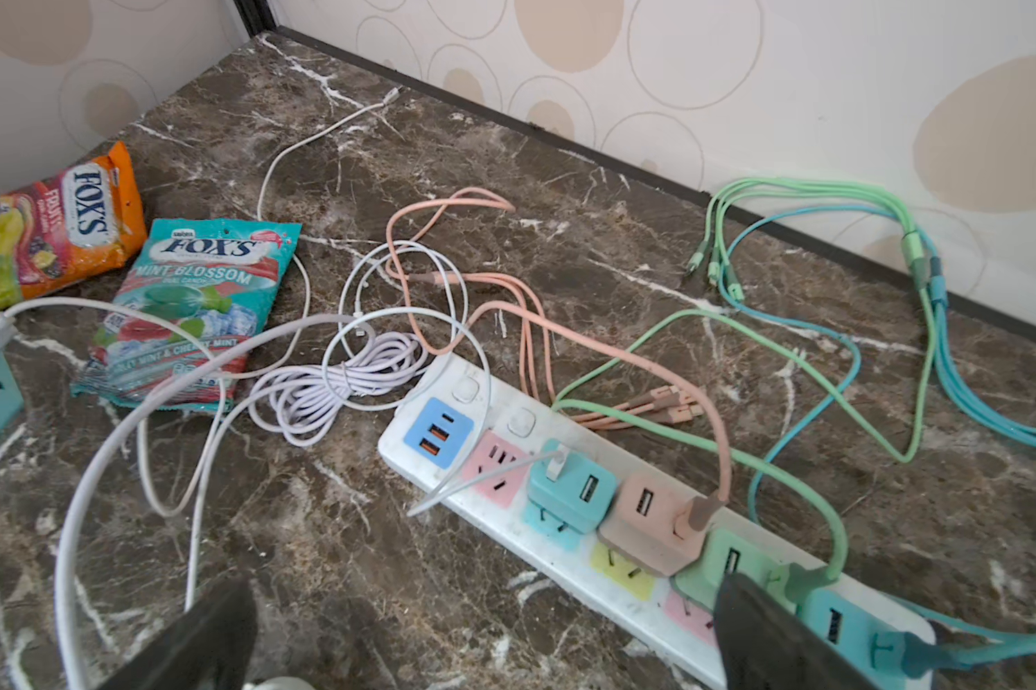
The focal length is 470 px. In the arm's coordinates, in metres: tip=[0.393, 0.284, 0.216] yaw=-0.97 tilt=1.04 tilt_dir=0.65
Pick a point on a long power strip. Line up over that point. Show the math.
Long power strip: pixel (547, 557)
Going straight down, the gripper lands at: (509, 634)
Error right in the image ≈ 0.023 m
Error up in the image ≈ 0.033 m
Image right, in the arm's axes = (cos(yaw), sin(yaw)) = (cos(-0.97), sin(-0.97)) = (0.565, -0.825)
Image up, in the arm's axes = (-sin(yaw), cos(yaw)) = (0.825, 0.565)
Move = error right · image right + error up · image up = 0.023 · (0.565, -0.825) + 0.033 · (0.825, 0.565) = (0.040, 0.000) m
Goal = tip + move = (0.393, 0.284) + (0.040, 0.000) = (0.433, 0.284) m
Length of the move = √(0.040² + 0.000²) = 0.040 m
Lined up to begin with (within 0.02 m)? 0.040 ≥ 0.02, so no
